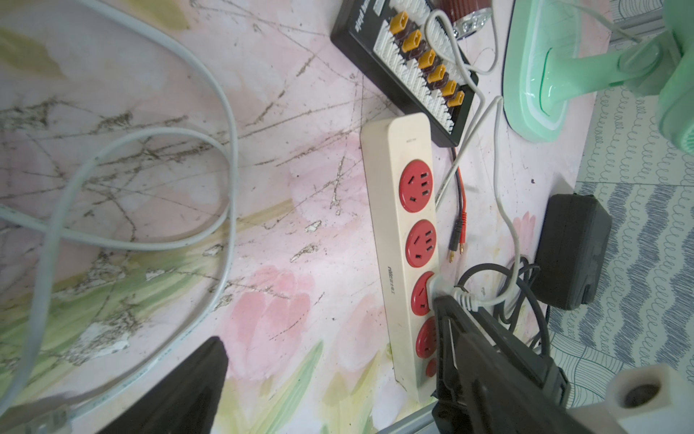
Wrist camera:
Horizontal side of the fingertips where the power strip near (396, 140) appears: right
The way the black connector board near (379, 50) must go, vertically in the frame, to land at the power strip is down.
To line up with the gripper, the black connector board near (379, 50) must be moved to the left in this image.
